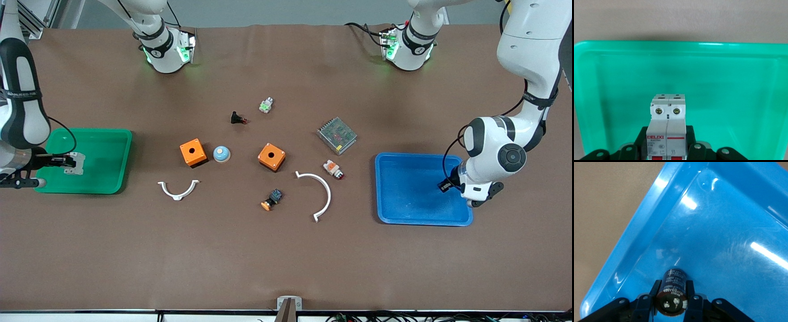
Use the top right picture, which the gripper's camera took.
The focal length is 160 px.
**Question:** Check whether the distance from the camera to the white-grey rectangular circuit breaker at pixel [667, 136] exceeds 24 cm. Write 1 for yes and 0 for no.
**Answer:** 0

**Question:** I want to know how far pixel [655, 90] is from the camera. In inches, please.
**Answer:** I'd estimate 10.0 in.

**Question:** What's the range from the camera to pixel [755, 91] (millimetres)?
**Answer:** 255 mm, roughly.

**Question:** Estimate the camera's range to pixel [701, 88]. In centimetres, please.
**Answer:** 25.2 cm or so.

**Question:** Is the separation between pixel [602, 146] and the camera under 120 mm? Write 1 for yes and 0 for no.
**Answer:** 0

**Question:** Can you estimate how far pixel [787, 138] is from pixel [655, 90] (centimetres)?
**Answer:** ~22.5 cm

